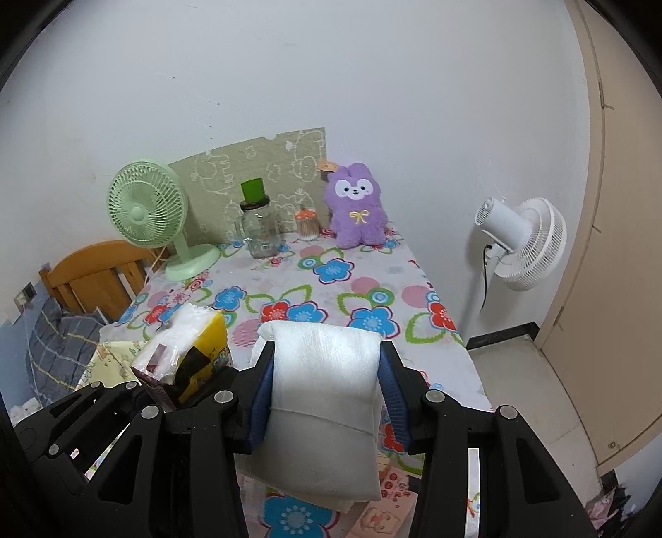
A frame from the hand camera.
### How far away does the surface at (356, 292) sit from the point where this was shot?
45.2 cm

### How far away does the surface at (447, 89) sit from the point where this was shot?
48.6 cm

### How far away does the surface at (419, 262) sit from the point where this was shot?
80.0 cm

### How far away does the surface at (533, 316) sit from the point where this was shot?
102.8 cm

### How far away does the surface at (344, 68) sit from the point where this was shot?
46.7 cm

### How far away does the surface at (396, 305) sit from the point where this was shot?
41.2 cm

